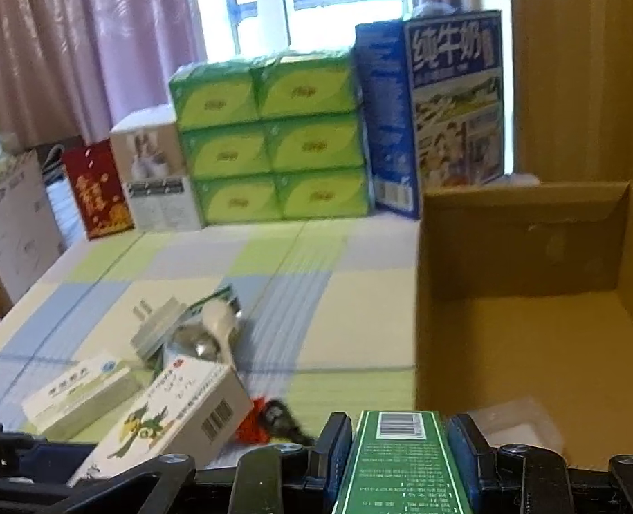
| larger camera distance the spot at pixel (x=223, y=1) or the spot at pixel (x=566, y=233) | spot at pixel (x=223, y=1) |
| depth gap the spot at pixel (x=107, y=148) vs the spot at pixel (x=225, y=282) (mm) | 120 |
| the spot at pixel (x=66, y=307) observed depth (mm) | 685 |
